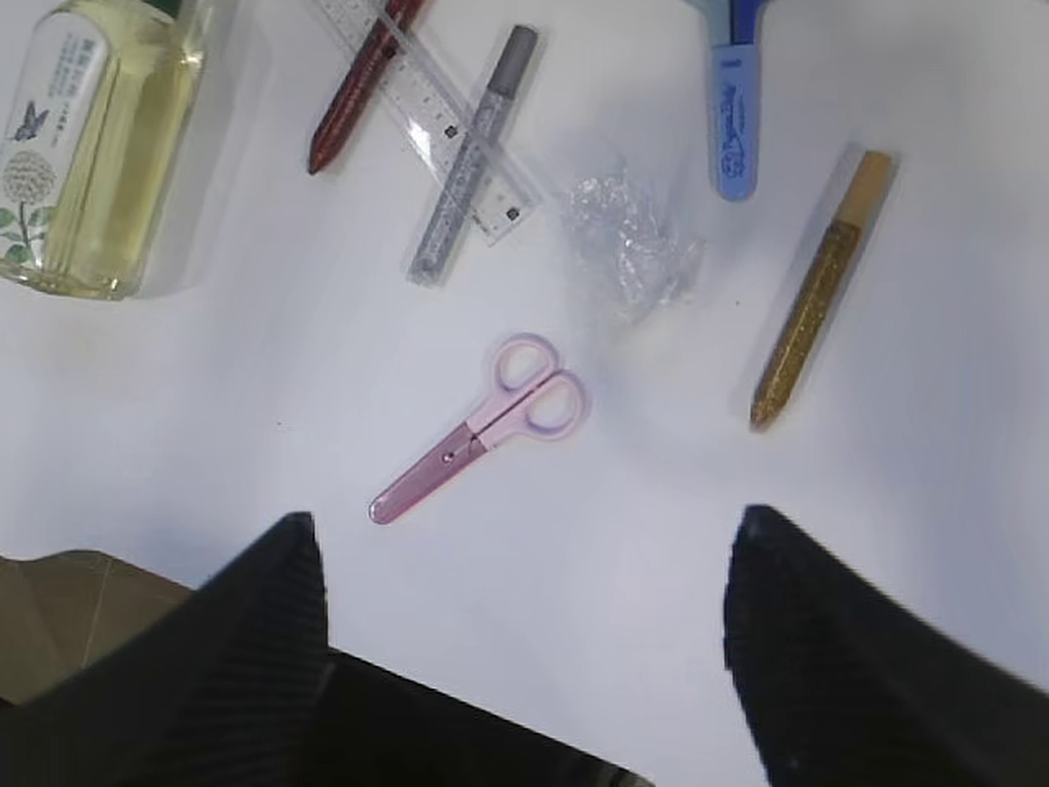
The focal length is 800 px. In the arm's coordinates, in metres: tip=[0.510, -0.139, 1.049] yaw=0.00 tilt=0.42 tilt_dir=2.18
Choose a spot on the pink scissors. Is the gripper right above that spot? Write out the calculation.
Pink scissors: at (508, 417)
Spot straight below the gripper: (648, 370)
Offset right in the picture ≈ -0.066 m
Offset up in the picture ≈ -0.023 m
Picture right, in the arm's axes = (cos(yaw), sin(yaw)) = (cos(0.00), sin(0.00)) = (1.000, 0.000)
Picture up, in the arm's axes = (-sin(yaw), cos(yaw)) = (0.000, 1.000)
Move = offset right × picture right + offset up × picture up = -0.066 × (1.000, 0.000) + (-0.023) × (0.000, 1.000) = (-0.066, -0.023) m
New position = tip + move = (0.510, -0.139) + (-0.066, -0.023) = (0.444, -0.162) m
Distance to move = √((-0.066)² + (-0.023)²) = 0.070 m
Lined up (within 0.02 m)? 0.070 ≥ 0.02, so no
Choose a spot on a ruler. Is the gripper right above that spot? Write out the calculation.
Ruler: at (435, 118)
Spot straight below the gripper: (648, 370)
Offset right in the picture ≈ -0.106 m
Offset up in the picture ≈ 0.121 m
Picture right, in the arm's axes = (cos(yaw), sin(yaw)) = (cos(0.00), sin(0.00)) = (1.000, 0.000)
Picture up, in the arm's axes = (-sin(yaw), cos(yaw)) = (0.000, 1.000)
Move = offset right × picture right + offset up × picture up = -0.106 × (1.000, 0.000) + 0.121 × (0.000, 1.000) = (-0.106, 0.121) m
New position = tip + move = (0.510, -0.139) + (-0.106, 0.121) = (0.404, -0.018) m
Distance to move = √((-0.106)² + 0.121²) = 0.161 m
Lined up (within 0.02 m)? 0.161 ≥ 0.02, so no
